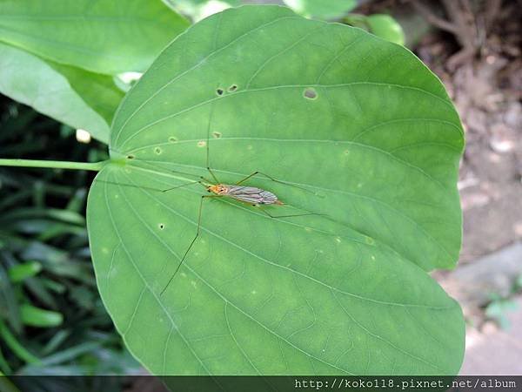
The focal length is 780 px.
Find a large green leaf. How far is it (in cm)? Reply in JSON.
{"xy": [259, 260], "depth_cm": 15.3}
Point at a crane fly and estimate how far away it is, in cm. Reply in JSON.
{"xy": [225, 192], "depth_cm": 15.9}
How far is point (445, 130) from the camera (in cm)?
16.2
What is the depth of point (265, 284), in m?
0.151
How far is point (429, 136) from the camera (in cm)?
16.3
